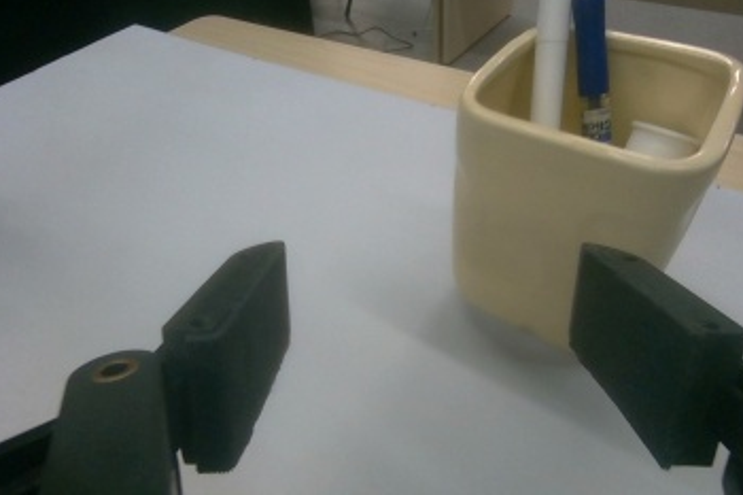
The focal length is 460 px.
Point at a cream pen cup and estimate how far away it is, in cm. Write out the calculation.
Position in the image: (578, 198)
Edge pixels: (456, 147), (693, 215)
Size in pixels = sqrt((693 - 456)^2 + (215 - 147)^2) = 247 px
True size: about 7.8 cm
Distance = focal length * true size / size in pixels = 460 * 7.8 / 247 = 14.5 cm
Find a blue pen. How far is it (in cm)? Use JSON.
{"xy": [589, 49], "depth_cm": 18.1}
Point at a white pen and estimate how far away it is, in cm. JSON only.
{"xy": [550, 49], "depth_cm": 18.3}
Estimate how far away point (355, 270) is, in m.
0.257
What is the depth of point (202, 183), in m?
0.322
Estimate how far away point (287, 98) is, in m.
0.392
